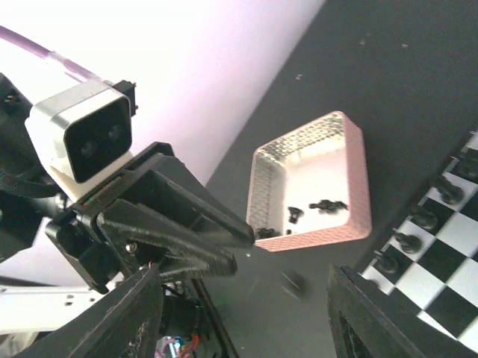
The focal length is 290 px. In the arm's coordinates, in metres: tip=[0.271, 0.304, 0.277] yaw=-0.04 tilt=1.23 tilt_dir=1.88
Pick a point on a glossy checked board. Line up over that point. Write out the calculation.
Glossy checked board: pixel (430, 279)
Going straight down, the gripper lands at: (469, 352)
Gap right in the image ≈ -0.003 m
Gap up in the image ≈ 0.058 m
Image right, in the arm's axes = (cos(yaw), sin(yaw)) = (cos(-0.04), sin(-0.04)) = (0.999, -0.040)
Image up, in the arm's axes = (-sin(yaw), cos(yaw)) = (0.040, 0.999)
Move = gap right * image right + gap up * image up = -0.003 * (0.999, -0.040) + 0.058 * (0.040, 0.999) = (-0.001, 0.058) m
New position = tip + move = (0.271, 0.304) + (-0.001, 0.058) = (0.270, 0.362) m
Length of the move = sqrt((-0.001)^2 + 0.058^2) = 0.058 m
Already lined up (within 0.02 m)? 0.058 >= 0.02, so no
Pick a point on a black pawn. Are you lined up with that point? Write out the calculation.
Black pawn: pixel (452, 193)
Going straight down, the gripper lands at: (469, 352)
Gap right in the image ≈ 0.045 m, ignoring height (the point only appears left of the landing spot because of the viewpoint)
Gap up in the image ≈ 0.126 m
Image right, in the arm's axes = (cos(yaw), sin(yaw)) = (cos(-0.04), sin(-0.04)) = (0.999, -0.040)
Image up, in the arm's axes = (-sin(yaw), cos(yaw)) = (0.040, 0.999)
Move = gap right * image right + gap up * image up = 0.045 * (0.999, -0.040) + 0.126 * (0.040, 0.999) = (0.050, 0.124) m
New position = tip + move = (0.271, 0.304) + (0.050, 0.124) = (0.321, 0.428) m
Length of the move = sqrt(0.050^2 + 0.124^2) = 0.134 m
Lined up (within 0.02 m)? 0.134 >= 0.02, so no
